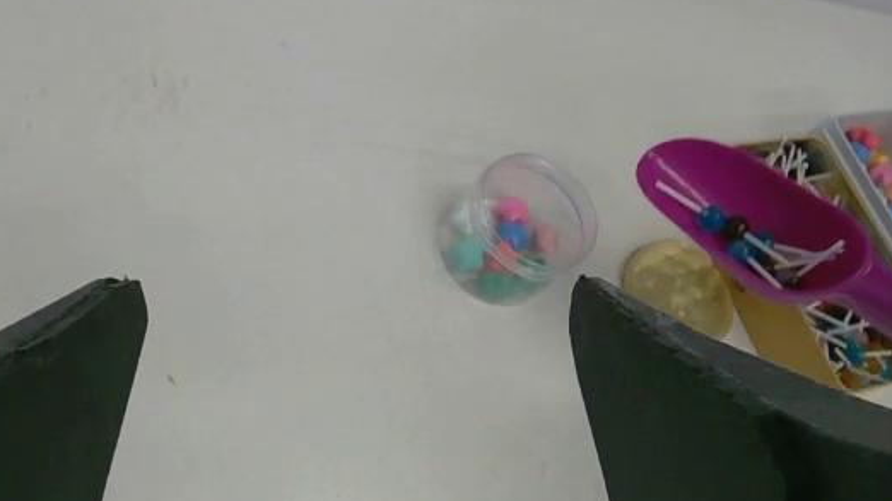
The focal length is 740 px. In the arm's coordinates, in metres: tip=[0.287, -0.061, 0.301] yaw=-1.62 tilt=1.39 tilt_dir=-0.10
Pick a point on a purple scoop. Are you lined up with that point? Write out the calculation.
Purple scoop: at (715, 171)
Where the gripper would land if lowered vertically: (209, 492)
Gap right in the image ≈ 0.244 m
Gap up in the image ≈ 0.156 m
Image right, in the arm's axes = (cos(yaw), sin(yaw)) = (cos(-1.62), sin(-1.62)) = (-0.049, -0.999)
Image up, in the arm's axes = (-sin(yaw), cos(yaw)) = (0.999, -0.049)
Move = gap right · image right + gap up · image up = 0.244 · (-0.049, -0.999) + 0.156 · (0.999, -0.049) = (0.144, -0.251) m
New position = tip + move = (0.287, -0.061) + (0.144, -0.251) = (0.431, -0.312) m
Length of the move = √(0.144² + (-0.251)²) = 0.289 m
Lined up (within 0.02 m)? 0.289 ≥ 0.02, so no
